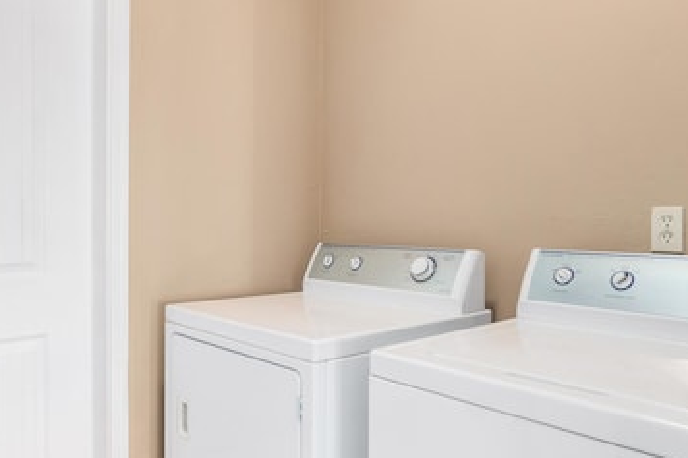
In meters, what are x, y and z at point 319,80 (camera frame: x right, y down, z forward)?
(-0.10, -0.58, 2.24)

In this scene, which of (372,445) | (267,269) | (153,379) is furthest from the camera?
(267,269)

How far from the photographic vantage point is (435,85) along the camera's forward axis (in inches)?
74.4

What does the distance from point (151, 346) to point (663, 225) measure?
1.41 metres

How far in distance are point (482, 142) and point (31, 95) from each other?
1.32 m

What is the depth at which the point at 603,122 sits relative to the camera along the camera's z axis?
5.12 feet

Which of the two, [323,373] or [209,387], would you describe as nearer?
[323,373]

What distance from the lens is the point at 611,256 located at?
1.42 meters

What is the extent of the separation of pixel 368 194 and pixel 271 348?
3.02 ft

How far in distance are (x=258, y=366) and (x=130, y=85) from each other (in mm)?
912

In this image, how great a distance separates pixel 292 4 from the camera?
212 centimetres

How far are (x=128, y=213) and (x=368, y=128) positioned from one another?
897mm

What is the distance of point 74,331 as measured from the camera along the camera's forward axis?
1.66 m

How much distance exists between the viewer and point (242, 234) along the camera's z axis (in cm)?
197

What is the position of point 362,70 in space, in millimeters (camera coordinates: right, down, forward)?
(57, -571, 2093)

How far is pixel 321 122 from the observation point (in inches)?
88.4

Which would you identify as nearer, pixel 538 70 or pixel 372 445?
pixel 372 445

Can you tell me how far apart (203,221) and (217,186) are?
13 cm

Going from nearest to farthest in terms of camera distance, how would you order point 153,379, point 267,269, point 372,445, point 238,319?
point 372,445, point 238,319, point 153,379, point 267,269

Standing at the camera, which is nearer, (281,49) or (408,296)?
(408,296)

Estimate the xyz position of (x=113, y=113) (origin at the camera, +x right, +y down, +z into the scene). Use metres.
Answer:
(-0.67, -0.33, 1.59)

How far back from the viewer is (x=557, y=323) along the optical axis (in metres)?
1.43

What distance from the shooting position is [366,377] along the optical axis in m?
1.29
